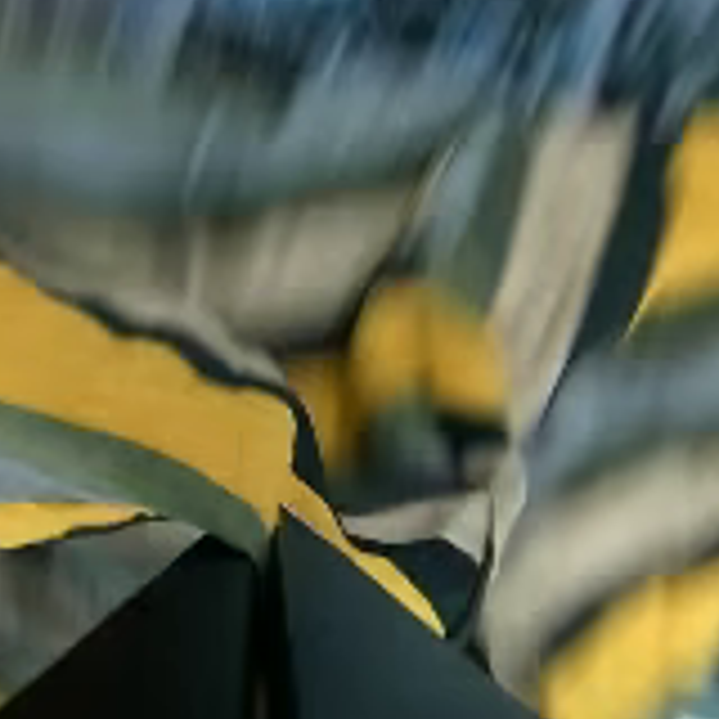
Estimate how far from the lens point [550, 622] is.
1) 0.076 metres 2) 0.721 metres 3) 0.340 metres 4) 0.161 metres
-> 3
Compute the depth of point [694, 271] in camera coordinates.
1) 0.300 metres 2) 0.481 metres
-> 1
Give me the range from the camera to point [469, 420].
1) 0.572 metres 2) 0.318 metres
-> 2
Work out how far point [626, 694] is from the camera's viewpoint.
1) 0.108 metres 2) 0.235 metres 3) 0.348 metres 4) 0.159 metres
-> 3
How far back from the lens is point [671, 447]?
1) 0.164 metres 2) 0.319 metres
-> 2
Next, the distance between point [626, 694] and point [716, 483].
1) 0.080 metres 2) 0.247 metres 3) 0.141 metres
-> 1
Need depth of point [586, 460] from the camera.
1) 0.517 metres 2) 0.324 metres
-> 2
